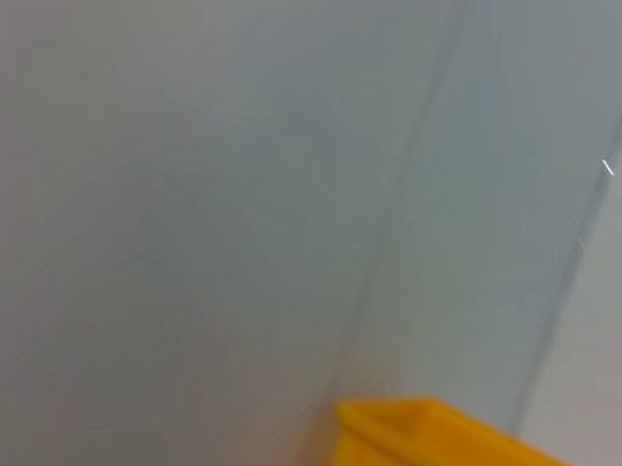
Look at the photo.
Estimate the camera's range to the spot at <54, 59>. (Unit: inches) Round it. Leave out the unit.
14

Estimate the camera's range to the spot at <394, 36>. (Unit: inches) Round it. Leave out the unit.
22

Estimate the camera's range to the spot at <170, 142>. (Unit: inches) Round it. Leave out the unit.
17

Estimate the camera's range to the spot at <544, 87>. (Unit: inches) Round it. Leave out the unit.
29

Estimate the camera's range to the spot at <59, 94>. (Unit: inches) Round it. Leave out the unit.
15

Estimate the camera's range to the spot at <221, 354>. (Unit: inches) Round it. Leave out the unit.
20

